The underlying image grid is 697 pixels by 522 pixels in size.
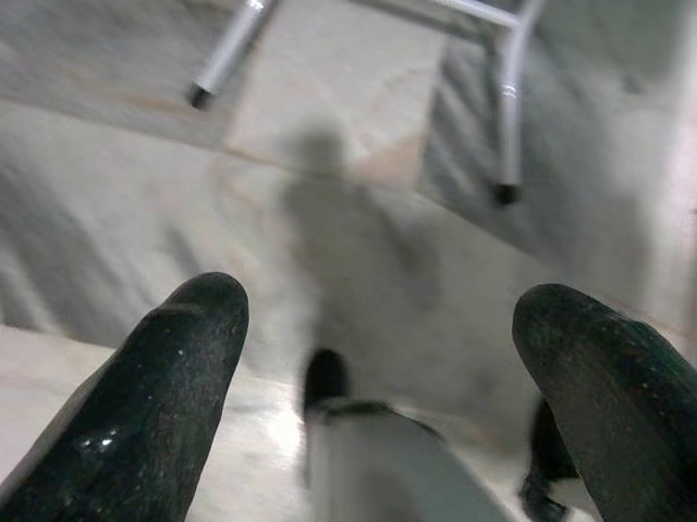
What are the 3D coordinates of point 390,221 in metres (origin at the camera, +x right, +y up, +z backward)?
(0.057, 0.058, -0.669)

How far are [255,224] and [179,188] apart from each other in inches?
4.75

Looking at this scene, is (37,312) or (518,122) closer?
(37,312)

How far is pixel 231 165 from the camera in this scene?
0.649 metres

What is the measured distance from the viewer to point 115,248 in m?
0.628

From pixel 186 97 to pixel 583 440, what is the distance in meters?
0.696

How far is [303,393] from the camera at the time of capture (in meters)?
0.628

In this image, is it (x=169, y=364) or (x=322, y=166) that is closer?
(x=169, y=364)

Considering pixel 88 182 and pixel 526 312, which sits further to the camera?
pixel 88 182

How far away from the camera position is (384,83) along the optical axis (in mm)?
687

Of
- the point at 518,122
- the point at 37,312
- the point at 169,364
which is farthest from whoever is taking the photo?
the point at 518,122

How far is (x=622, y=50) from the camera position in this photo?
2.740ft

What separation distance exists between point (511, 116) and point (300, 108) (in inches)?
13.53

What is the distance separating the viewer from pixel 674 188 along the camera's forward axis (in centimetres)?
80.4

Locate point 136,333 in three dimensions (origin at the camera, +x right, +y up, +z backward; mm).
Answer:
(-35, -12, -71)

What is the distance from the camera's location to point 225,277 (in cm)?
10.1

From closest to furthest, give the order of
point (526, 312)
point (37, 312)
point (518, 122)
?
point (526, 312), point (37, 312), point (518, 122)

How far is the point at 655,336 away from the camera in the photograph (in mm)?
70

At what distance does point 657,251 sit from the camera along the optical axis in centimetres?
77.0

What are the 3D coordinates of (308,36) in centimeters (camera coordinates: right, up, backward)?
(-6.7, 34.2, -67.7)

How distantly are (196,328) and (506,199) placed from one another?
0.698 metres

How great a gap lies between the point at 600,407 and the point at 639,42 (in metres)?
1.022

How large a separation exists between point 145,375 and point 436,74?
0.725 meters
